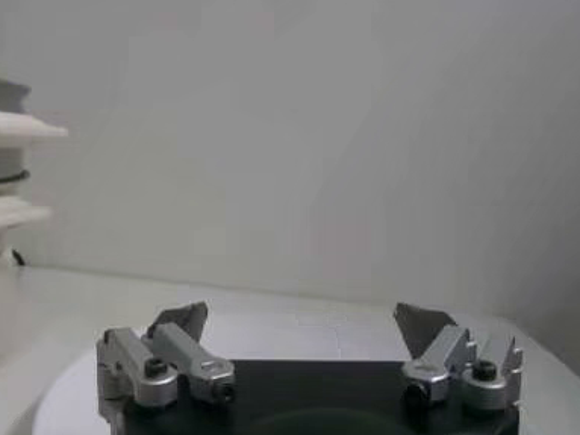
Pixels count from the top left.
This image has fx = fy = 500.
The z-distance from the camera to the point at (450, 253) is 648 mm.
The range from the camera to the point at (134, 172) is 637 mm.
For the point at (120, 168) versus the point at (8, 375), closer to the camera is the point at (8, 375).
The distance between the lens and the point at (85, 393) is 326 mm.
